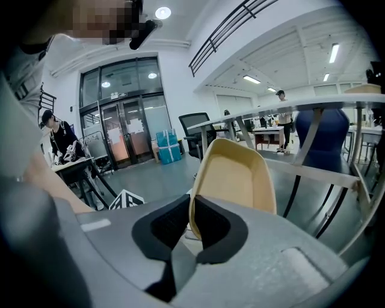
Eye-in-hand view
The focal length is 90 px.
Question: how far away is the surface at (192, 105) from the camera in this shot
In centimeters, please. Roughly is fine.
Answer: 345 cm

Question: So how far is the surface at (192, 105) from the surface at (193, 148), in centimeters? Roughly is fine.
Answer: 283 cm

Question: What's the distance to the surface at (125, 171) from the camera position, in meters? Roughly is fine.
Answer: 2.48 m

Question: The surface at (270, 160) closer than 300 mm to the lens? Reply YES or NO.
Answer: NO

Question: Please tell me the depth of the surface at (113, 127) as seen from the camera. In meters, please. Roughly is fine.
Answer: 2.66 m

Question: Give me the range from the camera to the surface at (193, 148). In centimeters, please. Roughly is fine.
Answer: 128 cm

